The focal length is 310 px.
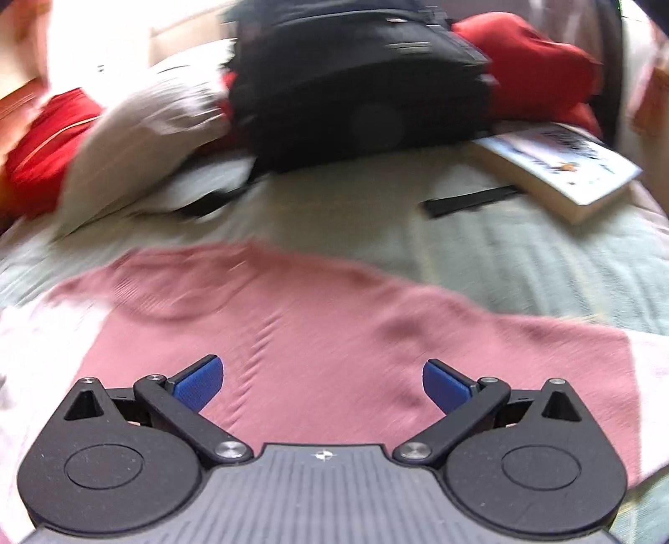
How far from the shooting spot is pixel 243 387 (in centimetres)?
18.7

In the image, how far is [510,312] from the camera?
19.9cm

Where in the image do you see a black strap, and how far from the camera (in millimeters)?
[468, 203], 291 millimeters

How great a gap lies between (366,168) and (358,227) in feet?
0.40

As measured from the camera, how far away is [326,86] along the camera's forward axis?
0.26 m

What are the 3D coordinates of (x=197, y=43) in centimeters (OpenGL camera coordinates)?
(-91.5, 176.4, -160.3)

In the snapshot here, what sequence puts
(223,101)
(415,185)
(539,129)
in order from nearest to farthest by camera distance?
(415,185) → (539,129) → (223,101)

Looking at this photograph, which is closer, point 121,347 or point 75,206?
point 121,347

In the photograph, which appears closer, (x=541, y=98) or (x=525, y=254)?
(x=525, y=254)

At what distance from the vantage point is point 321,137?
1.112 feet

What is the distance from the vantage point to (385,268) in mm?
246

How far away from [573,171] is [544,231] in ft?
0.44

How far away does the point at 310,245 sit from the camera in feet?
0.93

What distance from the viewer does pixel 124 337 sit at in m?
0.24

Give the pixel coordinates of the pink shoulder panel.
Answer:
(335, 327)

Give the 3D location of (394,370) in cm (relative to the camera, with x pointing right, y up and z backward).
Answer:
(4.1, -4.8, -17.3)

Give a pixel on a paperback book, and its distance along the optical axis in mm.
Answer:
[560, 168], 283 mm

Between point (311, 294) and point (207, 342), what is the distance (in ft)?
0.28

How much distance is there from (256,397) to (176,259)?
19.6 centimetres

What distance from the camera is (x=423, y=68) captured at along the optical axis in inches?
9.63
